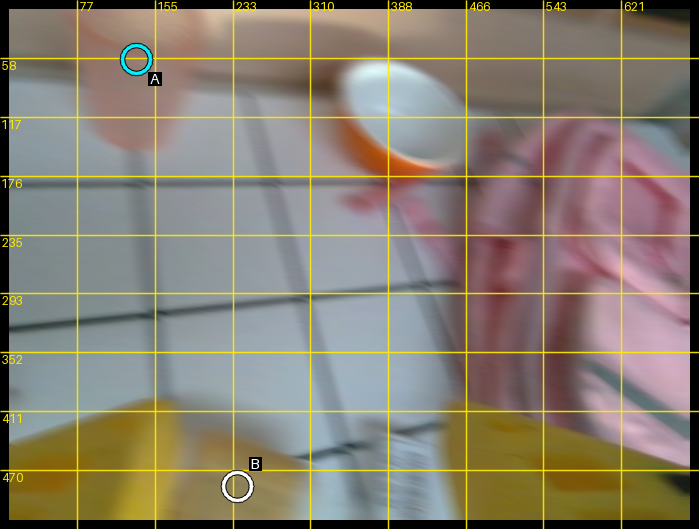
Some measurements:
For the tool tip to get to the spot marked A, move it 4.0 inches left, 1.9 inches up and 9.1 inches forward.
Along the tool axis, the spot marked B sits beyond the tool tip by 3.0 inches.
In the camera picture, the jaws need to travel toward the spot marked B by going down.
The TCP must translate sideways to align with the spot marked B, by 1.2 inches left.
